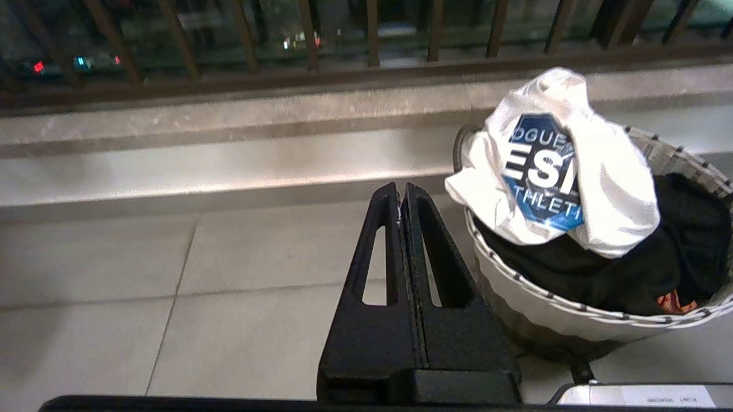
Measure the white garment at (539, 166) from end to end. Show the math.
True size ≈ 25.8 cm
Endpoints: (496, 109), (608, 257)
Size in the image = √((608 - 496)² + (257 - 109)²) = 186 px
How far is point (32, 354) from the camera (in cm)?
77.3
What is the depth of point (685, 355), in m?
0.71
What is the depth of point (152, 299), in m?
0.84
